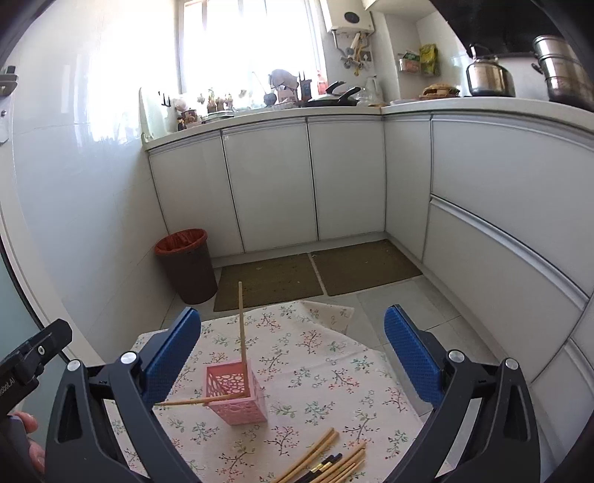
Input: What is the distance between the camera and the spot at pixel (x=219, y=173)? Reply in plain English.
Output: Around 1008mm.
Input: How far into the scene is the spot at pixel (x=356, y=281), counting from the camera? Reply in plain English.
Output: Estimated at 1019mm.
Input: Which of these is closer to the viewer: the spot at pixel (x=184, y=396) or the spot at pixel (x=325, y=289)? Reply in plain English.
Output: Going with the spot at pixel (x=184, y=396).
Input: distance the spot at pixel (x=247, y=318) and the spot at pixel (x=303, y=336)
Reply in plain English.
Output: That's roughly 140mm.
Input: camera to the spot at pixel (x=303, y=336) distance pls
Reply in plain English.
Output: I'd say 455mm.
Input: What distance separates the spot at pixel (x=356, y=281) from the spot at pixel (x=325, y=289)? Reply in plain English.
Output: Close to 155mm.
